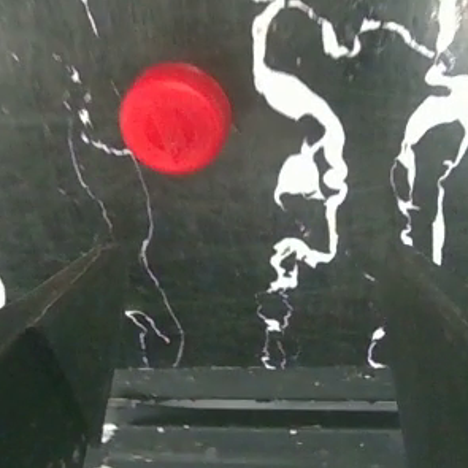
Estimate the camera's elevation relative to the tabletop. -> 192 millimeters
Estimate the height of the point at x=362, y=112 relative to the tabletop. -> 0 millimeters
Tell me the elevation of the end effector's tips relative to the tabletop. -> 69 millimeters
